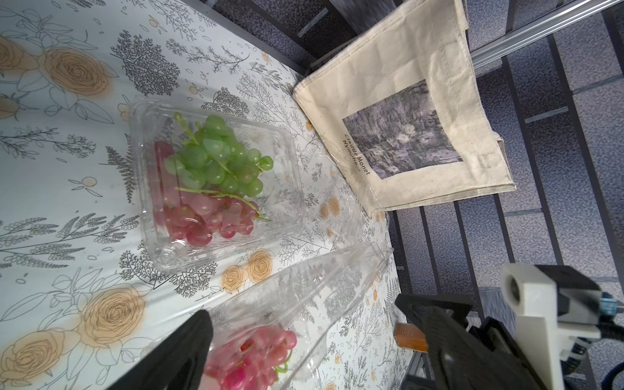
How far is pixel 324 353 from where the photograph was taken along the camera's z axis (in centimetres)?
35.8

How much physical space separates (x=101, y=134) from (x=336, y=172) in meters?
0.390

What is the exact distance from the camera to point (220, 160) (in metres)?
0.210

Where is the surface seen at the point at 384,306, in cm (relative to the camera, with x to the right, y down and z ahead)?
(17.6, 26.8, 55.7)

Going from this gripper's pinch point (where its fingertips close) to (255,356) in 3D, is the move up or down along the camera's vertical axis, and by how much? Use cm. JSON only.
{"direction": "down", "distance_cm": 10.4}

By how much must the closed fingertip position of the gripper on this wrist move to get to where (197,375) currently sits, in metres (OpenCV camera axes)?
(-0.045, 0.015, -0.012)

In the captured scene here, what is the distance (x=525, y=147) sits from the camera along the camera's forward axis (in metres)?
0.535

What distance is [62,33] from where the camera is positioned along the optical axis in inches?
7.27

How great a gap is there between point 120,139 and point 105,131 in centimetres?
1.1

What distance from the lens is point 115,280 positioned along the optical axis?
0.182 meters

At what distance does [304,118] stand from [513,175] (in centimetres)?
53.9

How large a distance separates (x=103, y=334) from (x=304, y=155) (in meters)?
0.333

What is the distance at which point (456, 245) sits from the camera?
0.627 meters

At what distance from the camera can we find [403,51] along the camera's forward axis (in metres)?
0.316

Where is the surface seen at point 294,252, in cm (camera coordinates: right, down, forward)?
(-3.3, 8.8, 34.8)

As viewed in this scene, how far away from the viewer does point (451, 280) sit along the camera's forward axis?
63.5 cm

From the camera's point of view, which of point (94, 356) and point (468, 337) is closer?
point (468, 337)

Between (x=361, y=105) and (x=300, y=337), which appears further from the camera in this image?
(x=361, y=105)

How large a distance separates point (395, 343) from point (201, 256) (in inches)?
21.61

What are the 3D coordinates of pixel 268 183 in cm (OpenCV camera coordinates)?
(-7.0, -1.4, 32.9)

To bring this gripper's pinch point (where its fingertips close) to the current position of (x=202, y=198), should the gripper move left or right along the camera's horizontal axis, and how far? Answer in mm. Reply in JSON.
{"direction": "left", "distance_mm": 104}

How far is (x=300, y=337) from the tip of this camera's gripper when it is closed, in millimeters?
274

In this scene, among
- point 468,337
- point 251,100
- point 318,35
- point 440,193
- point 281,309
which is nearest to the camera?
point 468,337

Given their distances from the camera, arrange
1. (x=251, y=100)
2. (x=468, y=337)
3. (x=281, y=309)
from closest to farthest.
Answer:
(x=468, y=337)
(x=281, y=309)
(x=251, y=100)

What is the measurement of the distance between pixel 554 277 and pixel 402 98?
0.895 feet

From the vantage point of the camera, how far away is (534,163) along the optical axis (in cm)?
52.6

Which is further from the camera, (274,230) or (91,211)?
(274,230)
